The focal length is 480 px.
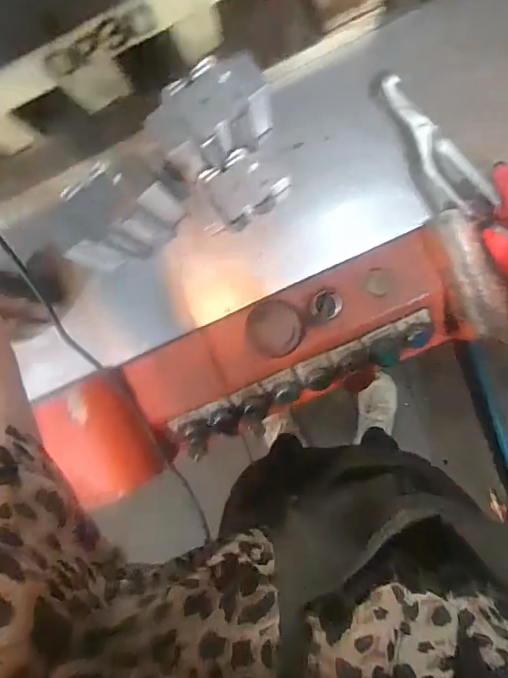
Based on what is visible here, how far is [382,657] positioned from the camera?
8.23 inches

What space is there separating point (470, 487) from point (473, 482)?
0.019 m

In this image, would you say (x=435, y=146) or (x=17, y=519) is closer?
(x=17, y=519)

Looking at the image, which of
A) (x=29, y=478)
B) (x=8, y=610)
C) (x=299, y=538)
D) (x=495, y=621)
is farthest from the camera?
(x=299, y=538)

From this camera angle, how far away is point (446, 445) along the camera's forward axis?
1331 mm

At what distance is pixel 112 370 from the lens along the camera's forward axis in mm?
517

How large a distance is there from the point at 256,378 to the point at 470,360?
97.7cm

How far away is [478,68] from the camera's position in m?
0.705

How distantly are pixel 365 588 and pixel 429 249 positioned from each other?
13.76 inches

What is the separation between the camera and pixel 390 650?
21.5 cm

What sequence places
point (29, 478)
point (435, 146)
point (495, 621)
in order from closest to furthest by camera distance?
point (29, 478), point (495, 621), point (435, 146)

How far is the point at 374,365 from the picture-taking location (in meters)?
0.536

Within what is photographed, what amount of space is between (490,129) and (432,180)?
36.8 cm

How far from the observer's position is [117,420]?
511 millimetres

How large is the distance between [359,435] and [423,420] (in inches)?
9.04

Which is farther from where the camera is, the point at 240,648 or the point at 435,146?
the point at 435,146

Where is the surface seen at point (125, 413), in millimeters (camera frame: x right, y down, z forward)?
(-139, 80, 514)

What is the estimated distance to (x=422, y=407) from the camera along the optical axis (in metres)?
1.349

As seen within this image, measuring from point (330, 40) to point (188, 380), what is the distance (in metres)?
0.370

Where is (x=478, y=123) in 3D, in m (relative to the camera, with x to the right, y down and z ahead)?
(0.349, -0.333, 0.736)

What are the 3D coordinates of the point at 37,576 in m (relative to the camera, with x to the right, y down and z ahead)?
(-0.084, 0.092, 0.185)

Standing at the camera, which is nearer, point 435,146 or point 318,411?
point 435,146

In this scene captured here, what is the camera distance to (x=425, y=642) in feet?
0.710
